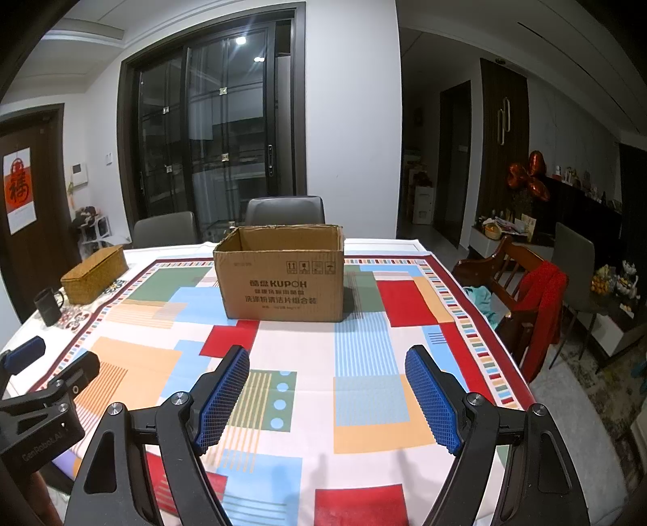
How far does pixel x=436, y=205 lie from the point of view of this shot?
About 10.9 ft
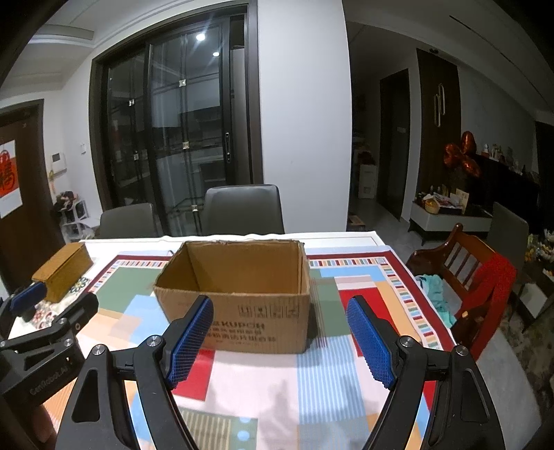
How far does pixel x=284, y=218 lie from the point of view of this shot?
About 5.0 ft
